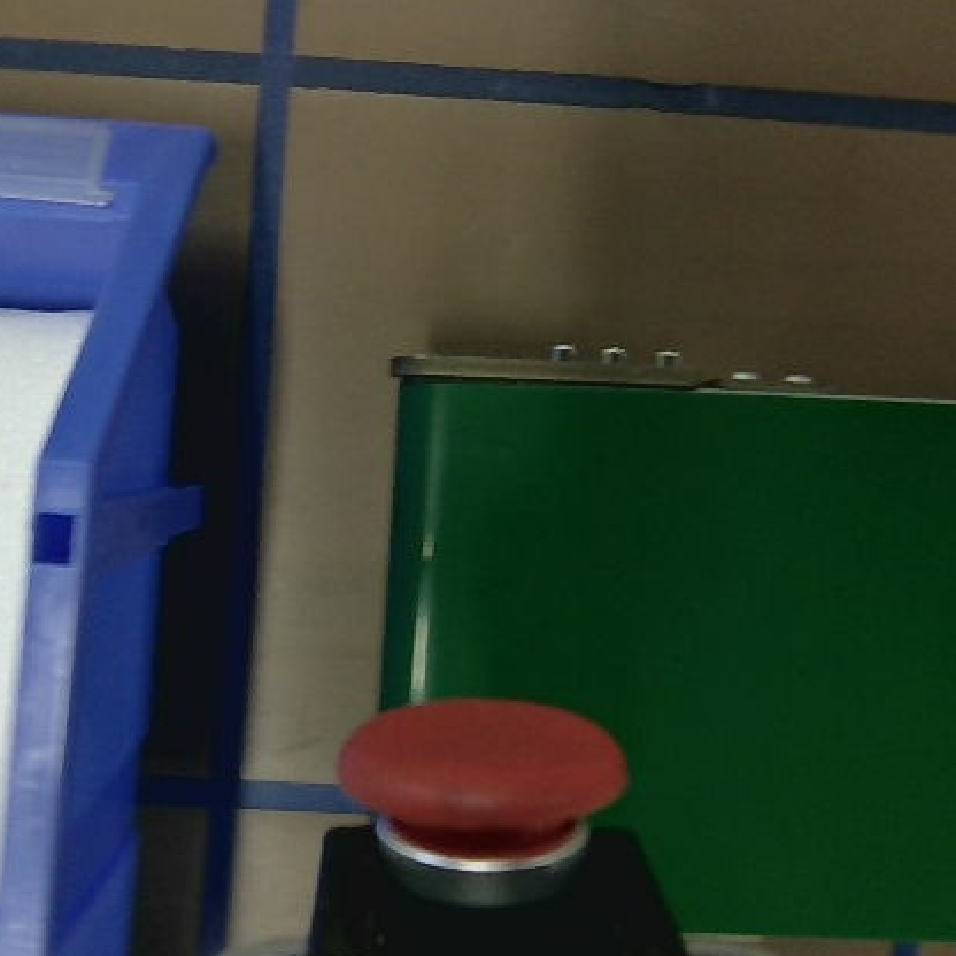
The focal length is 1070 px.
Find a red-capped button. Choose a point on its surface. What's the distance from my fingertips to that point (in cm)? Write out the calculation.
Where the fingertips would meet: at (495, 892), depth ≈ 16.0 cm
Red-capped button: at (486, 780), depth ≈ 13.4 cm
Ahead = object depth - fingertip depth = 13.4 - 16.0 = -2.6 cm
Right of the fingertips ≈ -0.3 cm
Down from the fingertips ≈ -2.3 cm
Total distance = sqrt(ahead^2 + right^2 + down^2) = sqrt((-2.6)^2 + (-0.3)^2 + (-2.3)^2) = 3.5 cm
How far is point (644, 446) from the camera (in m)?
0.287
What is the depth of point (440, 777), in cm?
13.5
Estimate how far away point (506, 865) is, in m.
0.130
